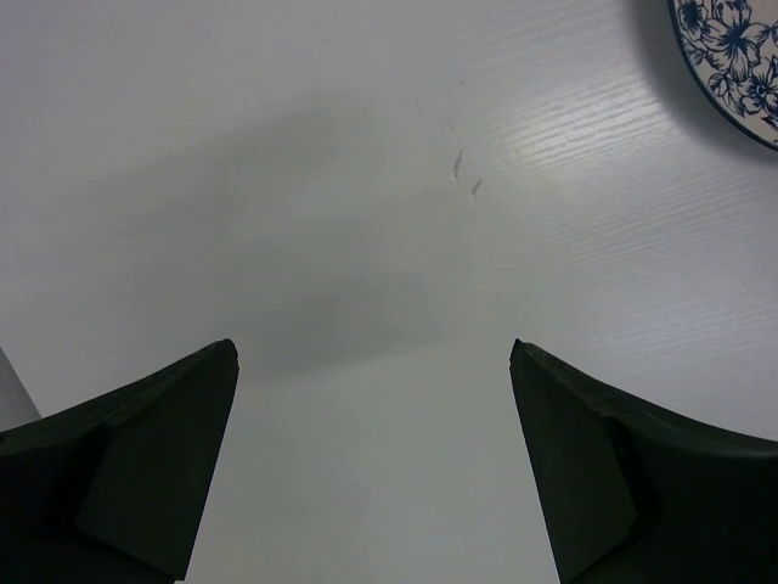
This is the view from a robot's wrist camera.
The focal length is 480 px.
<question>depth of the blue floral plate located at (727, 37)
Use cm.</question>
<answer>23 centimeters</answer>
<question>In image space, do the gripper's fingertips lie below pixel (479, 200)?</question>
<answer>Yes</answer>
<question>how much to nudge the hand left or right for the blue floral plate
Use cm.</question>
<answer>Right by 17 centimeters</answer>
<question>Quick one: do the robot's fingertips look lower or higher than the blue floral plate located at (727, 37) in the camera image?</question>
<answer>Lower</answer>
